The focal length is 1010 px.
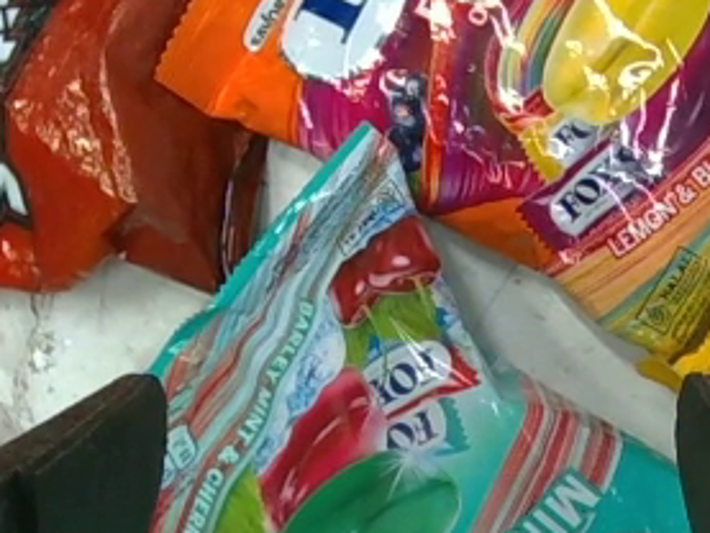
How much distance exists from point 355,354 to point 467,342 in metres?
0.03

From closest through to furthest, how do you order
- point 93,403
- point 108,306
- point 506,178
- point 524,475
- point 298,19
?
point 93,403 < point 524,475 < point 506,178 < point 298,19 < point 108,306

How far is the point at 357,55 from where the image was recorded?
267 millimetres

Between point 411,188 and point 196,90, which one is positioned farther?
point 196,90

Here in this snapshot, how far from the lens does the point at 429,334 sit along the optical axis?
9.27 inches

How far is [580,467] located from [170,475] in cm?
11.0

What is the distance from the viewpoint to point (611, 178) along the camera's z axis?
241 mm

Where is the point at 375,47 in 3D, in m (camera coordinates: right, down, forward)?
(0.006, -0.057, 0.265)

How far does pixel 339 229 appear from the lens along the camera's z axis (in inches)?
10.31

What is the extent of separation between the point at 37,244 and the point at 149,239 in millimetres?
37

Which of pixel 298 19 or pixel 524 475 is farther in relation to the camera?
pixel 298 19

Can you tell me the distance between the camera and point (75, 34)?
0.28 m

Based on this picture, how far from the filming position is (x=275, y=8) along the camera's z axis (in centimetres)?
28.6

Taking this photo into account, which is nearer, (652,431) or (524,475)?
(524,475)

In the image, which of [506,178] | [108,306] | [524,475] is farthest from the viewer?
[108,306]

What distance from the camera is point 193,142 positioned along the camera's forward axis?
28.4cm

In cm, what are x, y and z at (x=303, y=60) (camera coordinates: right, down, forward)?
(-1.3, -5.5, 27.4)

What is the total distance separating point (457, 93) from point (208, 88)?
0.241 feet

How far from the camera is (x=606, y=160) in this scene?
0.790 feet

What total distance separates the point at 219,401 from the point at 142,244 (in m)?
0.05

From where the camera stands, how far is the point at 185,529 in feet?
0.88

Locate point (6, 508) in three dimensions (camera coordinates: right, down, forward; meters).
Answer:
(-0.033, 0.023, 0.100)

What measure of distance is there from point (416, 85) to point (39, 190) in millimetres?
108
